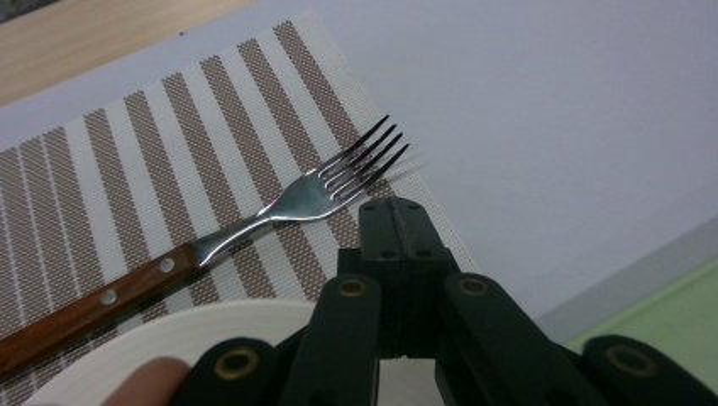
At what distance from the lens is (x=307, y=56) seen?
211 millimetres

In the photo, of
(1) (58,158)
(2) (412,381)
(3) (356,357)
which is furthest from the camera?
(1) (58,158)

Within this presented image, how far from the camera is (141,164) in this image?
189 mm

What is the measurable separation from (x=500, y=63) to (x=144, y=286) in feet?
0.701

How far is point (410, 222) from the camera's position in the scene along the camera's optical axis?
90 millimetres

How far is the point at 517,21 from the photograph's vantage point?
0.708ft

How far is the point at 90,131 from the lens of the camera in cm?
19.8

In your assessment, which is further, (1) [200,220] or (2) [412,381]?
(1) [200,220]

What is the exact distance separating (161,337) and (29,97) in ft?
0.596

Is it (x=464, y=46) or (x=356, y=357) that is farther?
(x=464, y=46)

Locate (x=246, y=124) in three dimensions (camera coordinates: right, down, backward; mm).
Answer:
(-59, -42, -195)

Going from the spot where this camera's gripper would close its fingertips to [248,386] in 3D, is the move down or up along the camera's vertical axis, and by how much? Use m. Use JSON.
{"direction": "down", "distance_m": 0.018}

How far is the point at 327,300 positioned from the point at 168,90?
7.59 inches

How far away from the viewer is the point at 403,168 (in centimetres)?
18.3

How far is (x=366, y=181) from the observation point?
180mm

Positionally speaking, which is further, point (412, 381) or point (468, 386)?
point (412, 381)

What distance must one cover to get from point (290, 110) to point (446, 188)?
0.092 metres

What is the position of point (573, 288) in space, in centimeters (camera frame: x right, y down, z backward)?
(9.4, 3.8, -15.8)

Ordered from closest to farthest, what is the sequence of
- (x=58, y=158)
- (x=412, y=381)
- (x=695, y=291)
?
(x=412, y=381) < (x=695, y=291) < (x=58, y=158)

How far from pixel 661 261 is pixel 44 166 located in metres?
0.303

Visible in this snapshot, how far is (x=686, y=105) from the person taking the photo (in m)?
0.191

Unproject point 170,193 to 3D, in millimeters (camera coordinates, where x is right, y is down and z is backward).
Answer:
(-93, -4, -182)

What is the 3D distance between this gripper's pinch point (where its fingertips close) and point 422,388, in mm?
52

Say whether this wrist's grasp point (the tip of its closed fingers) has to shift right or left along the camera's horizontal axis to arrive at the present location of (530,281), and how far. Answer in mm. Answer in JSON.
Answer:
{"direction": "right", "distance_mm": 66}

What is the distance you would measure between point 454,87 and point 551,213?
0.273 ft

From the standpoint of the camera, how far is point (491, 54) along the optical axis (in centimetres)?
20.7

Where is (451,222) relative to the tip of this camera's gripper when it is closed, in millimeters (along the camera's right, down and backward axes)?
(33, 3, -60)
